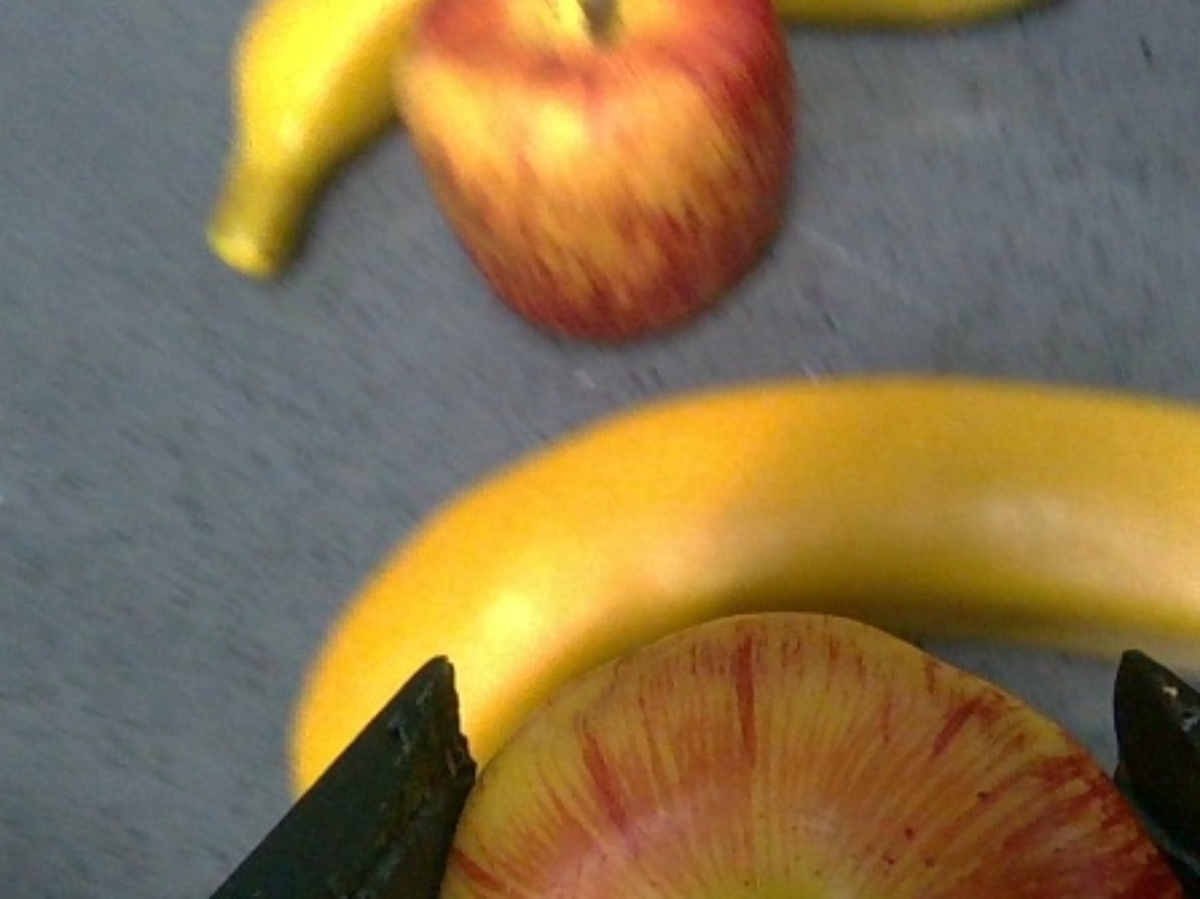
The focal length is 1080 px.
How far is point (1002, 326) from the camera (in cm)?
19.8
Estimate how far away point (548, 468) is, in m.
0.16
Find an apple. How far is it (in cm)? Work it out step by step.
Position in the image: (817, 865)
Edge pixels: (455, 845), (1153, 845)
Apparent span = 1153 − 455 = 698 px
True span ≈ 5.2 cm
Depth = focal length × true span ÷ apparent span = 1080 × 5.2 ÷ 698 = 8.0 cm
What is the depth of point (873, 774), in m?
0.08
